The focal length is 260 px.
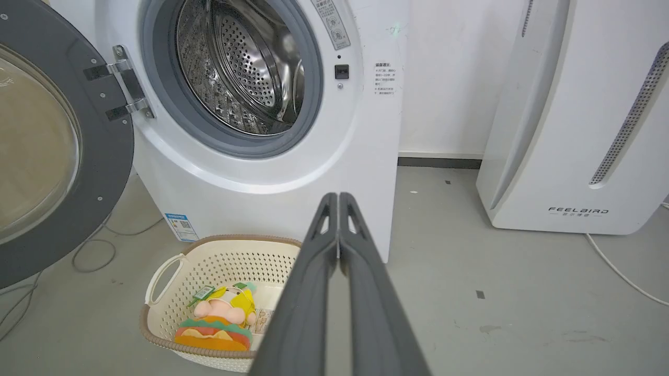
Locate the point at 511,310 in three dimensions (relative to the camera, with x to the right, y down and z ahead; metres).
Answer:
(0.393, 0.278, 0.550)

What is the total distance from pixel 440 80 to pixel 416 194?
0.38 metres

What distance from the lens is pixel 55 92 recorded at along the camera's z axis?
0.37 metres

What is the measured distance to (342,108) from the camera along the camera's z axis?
1.450ft

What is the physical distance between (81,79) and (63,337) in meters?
0.60

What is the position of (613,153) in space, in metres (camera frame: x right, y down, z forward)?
(0.605, -0.065, 0.525)

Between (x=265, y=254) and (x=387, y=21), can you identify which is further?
(x=265, y=254)

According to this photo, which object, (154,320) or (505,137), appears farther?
(505,137)

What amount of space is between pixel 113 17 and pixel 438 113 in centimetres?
87.9

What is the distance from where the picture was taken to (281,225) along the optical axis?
619 mm

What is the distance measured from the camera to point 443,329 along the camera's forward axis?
0.53m

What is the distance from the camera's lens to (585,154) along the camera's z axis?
0.54 metres

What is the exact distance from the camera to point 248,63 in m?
0.79

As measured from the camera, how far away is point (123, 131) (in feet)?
1.56

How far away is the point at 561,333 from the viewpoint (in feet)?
1.63

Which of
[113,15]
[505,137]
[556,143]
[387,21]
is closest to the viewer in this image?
[387,21]

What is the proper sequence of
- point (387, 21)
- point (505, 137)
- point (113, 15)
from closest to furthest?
point (387, 21) → point (113, 15) → point (505, 137)

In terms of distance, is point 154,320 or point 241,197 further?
point 241,197

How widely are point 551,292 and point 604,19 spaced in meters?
0.56

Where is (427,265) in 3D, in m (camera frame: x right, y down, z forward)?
(0.246, 0.210, 0.663)

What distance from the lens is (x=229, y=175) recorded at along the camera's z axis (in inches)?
22.80

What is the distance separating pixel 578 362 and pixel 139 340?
35.39 inches

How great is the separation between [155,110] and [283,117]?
418 mm
